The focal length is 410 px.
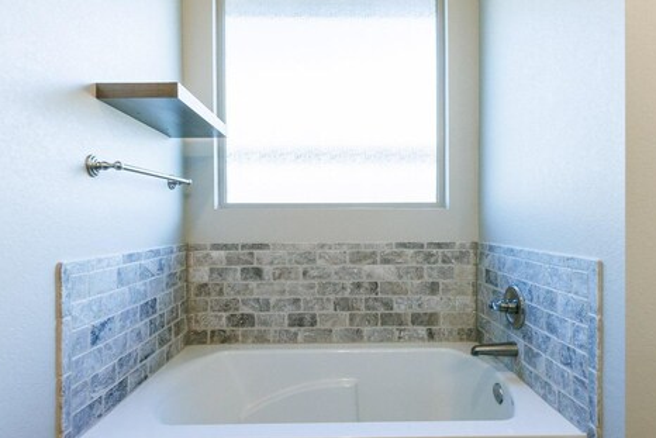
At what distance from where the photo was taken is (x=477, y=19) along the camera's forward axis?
1916 millimetres

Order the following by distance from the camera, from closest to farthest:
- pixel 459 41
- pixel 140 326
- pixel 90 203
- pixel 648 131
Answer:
pixel 648 131, pixel 90 203, pixel 140 326, pixel 459 41

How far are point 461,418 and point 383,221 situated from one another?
0.90 meters

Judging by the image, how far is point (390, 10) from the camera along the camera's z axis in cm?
205

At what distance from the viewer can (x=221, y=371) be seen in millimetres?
1805

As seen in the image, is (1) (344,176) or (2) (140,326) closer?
(2) (140,326)

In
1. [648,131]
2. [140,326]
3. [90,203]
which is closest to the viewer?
[648,131]

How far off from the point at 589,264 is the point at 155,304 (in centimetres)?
146

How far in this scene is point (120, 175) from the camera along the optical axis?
4.35 ft

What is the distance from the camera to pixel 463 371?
174 centimetres

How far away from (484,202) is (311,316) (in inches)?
37.5

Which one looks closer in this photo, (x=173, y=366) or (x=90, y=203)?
(x=90, y=203)

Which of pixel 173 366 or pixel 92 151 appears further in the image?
pixel 173 366

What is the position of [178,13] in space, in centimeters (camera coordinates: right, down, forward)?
(-67, -93, 188)

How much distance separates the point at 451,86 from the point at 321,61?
25.4 inches

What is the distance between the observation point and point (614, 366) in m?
0.98

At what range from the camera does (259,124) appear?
2055 mm

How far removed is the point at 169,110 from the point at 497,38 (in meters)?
1.32

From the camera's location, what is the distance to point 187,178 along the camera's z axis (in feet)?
6.43

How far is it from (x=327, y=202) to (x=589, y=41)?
4.06 ft

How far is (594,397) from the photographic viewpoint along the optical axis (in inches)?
40.6

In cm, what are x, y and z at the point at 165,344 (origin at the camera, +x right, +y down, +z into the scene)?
(-66, 51, 169)

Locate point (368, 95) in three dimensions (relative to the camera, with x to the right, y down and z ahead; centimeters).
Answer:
(20, -62, 205)
